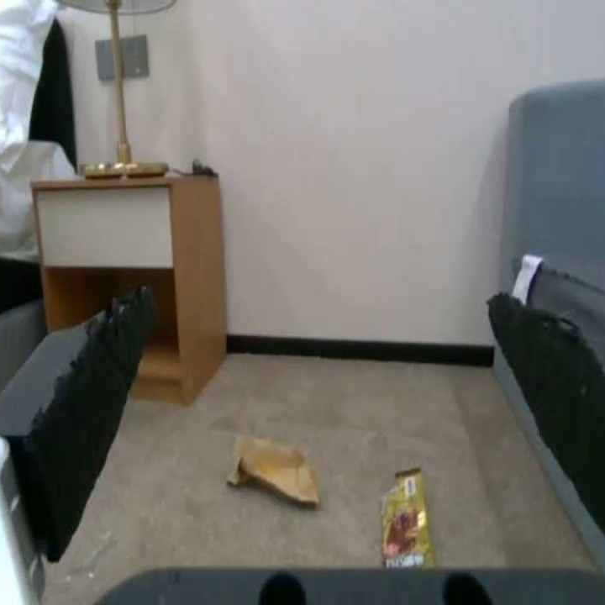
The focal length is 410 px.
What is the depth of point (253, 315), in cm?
134.4
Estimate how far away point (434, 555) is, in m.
0.64
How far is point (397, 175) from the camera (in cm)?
118.6
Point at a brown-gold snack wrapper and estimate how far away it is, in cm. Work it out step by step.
Position in the image: (406, 536)
Opposite edges: (381, 524), (426, 517)
Apparent span = √((426 - 381)² + (524 - 517)²) = 46 px
Physical span ≈ 7.5 cm
Depth = focal length · physical span / apparent span = 410 · 7.5 / 46 = 66.8 cm
